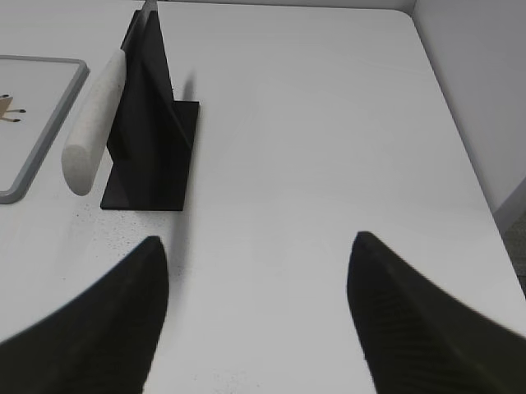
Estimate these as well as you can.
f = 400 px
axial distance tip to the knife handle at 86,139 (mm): 139
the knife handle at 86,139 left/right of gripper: left
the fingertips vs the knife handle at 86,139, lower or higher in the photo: lower
